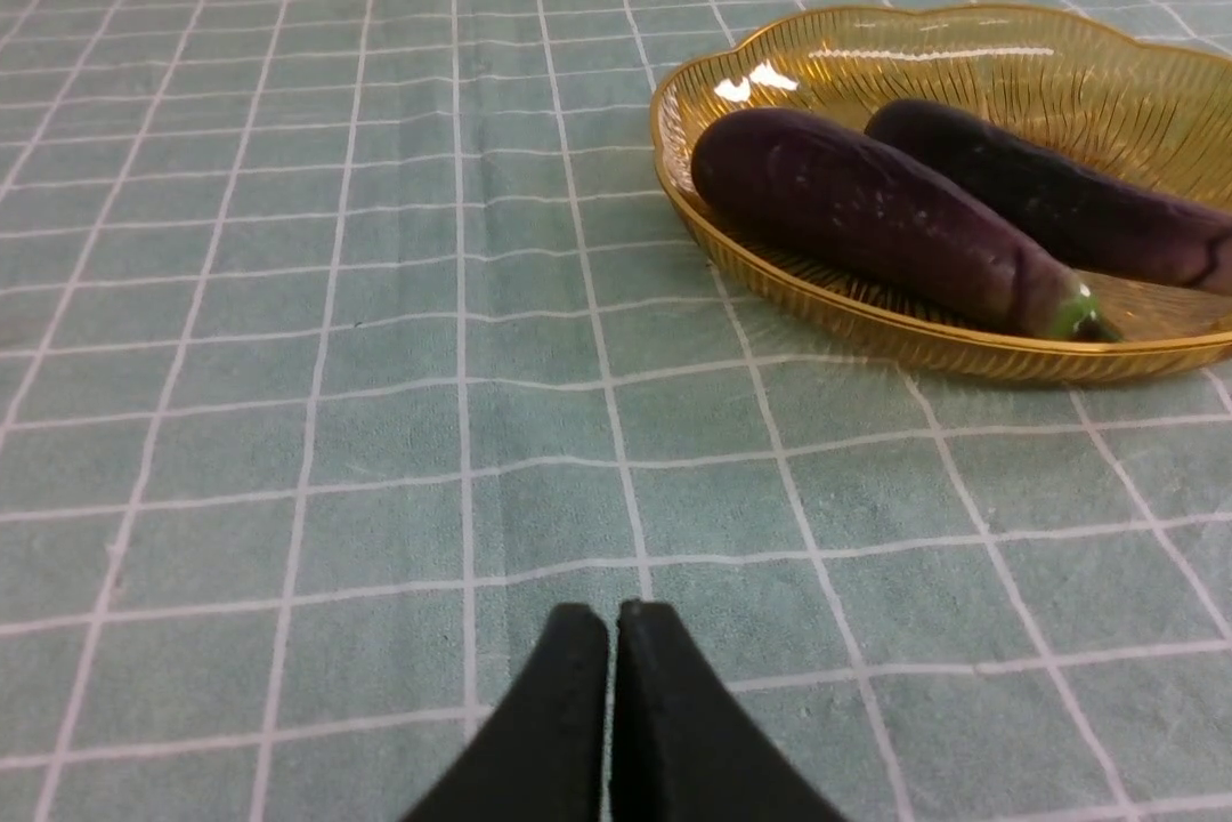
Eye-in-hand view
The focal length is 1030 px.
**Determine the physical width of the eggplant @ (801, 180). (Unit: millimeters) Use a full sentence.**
The breadth of the eggplant @ (801, 180) is about 39 mm.

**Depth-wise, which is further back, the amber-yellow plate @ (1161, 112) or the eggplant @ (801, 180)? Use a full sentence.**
Of the amber-yellow plate @ (1161, 112) and the eggplant @ (801, 180), the camera is farther from the amber-yellow plate.

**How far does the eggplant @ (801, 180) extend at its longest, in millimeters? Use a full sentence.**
Lengthwise, the eggplant @ (801, 180) comes in at around 142 mm.

